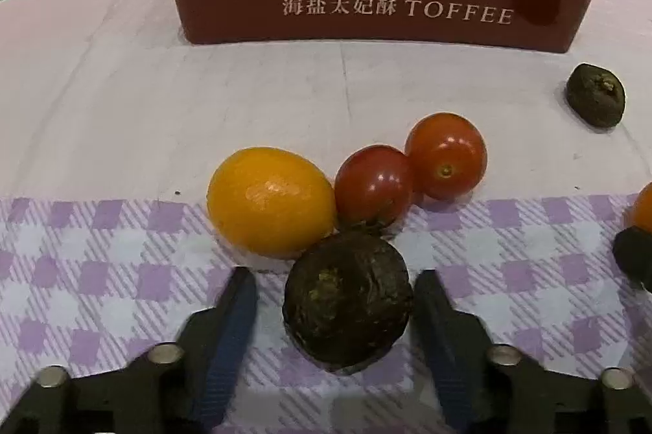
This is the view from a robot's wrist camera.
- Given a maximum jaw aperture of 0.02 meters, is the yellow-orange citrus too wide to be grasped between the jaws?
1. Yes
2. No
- 1
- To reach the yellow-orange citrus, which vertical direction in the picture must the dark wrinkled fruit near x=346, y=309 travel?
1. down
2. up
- 2
